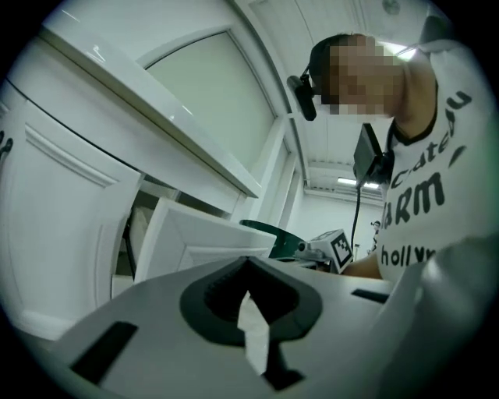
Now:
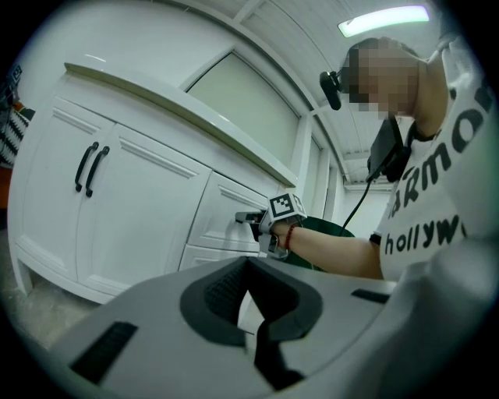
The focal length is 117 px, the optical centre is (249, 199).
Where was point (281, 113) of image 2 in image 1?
[258, 109]
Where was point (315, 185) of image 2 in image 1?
[277, 187]
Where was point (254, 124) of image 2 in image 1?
[226, 113]
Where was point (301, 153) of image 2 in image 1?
[269, 154]
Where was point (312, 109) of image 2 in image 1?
[290, 112]
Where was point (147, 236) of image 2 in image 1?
out of view
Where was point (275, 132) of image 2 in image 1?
[247, 128]
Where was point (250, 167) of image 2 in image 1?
[203, 171]
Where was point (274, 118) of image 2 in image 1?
[249, 113]
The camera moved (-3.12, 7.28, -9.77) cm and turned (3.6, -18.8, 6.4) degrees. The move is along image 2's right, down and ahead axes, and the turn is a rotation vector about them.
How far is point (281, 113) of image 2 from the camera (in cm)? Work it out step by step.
Match in image 1: (258, 109)
Lens distortion: too large to triangulate
Depth ~ 157.5 cm
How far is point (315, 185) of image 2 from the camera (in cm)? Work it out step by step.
Match in image 1: (277, 187)
Lens distortion: too large to triangulate
Depth ~ 230.6 cm
